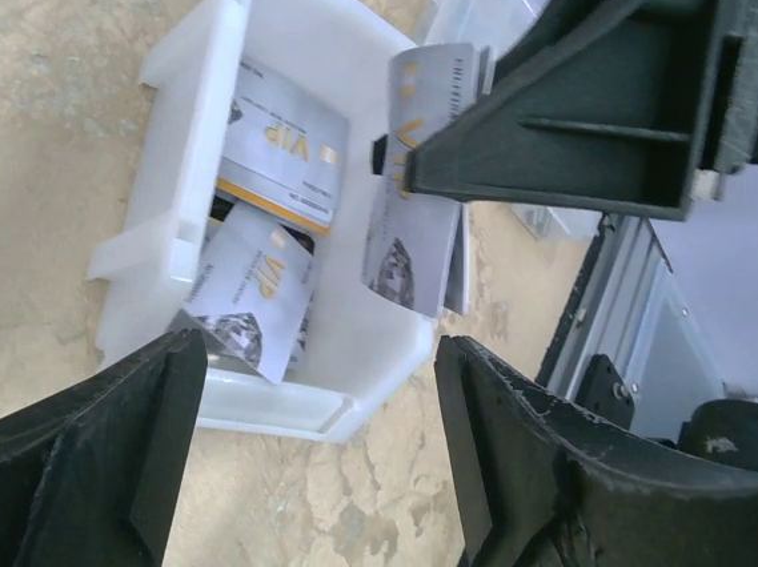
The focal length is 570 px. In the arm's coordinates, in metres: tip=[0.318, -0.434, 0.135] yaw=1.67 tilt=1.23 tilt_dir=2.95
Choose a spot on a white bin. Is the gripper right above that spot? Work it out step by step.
White bin: at (276, 15)
Spot straight below the gripper: (144, 373)
Error right in the picture ≈ 0.017 m
Error up in the picture ≈ 0.146 m
Picture right, in the arm's axes = (cos(yaw), sin(yaw)) = (cos(1.67), sin(1.67)) = (-0.099, 0.995)
Picture up, in the arm's axes = (-sin(yaw), cos(yaw)) = (-0.995, -0.099)
Move = error right × picture right + error up × picture up = 0.017 × (-0.099, 0.995) + 0.146 × (-0.995, -0.099) = (-0.147, 0.002) m
Target = tip + move = (0.318, -0.434) + (-0.147, 0.002) = (0.171, -0.432) m
Length of the move = √((-0.147)² + 0.002²) = 0.147 m
Lined up (within 0.02 m)? 0.147 ≥ 0.02, so no
